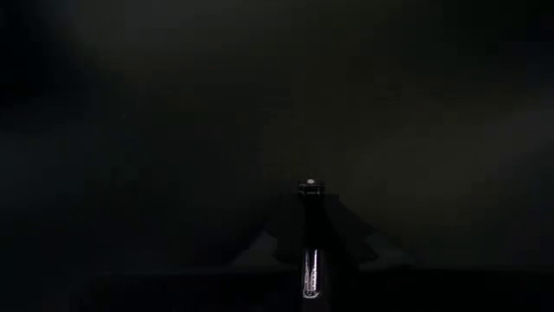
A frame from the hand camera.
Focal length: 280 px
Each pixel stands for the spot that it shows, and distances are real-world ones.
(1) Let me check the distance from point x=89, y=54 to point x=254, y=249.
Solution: Point x=89, y=54 and point x=254, y=249 are 15.7 centimeters apart.
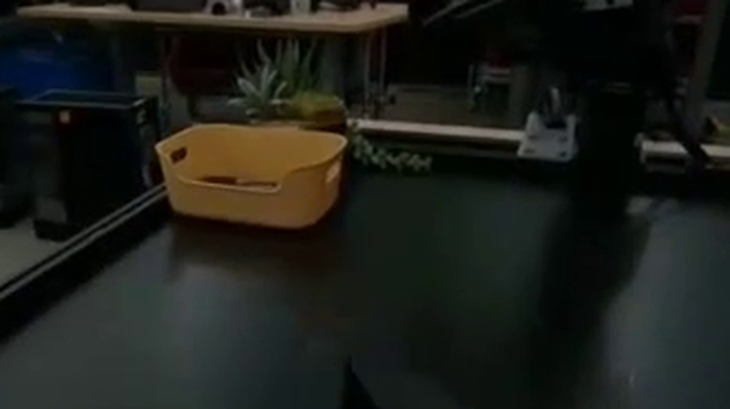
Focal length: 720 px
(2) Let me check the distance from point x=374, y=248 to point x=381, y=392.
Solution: Point x=374, y=248 and point x=381, y=392 are 47.9 centimeters apart.
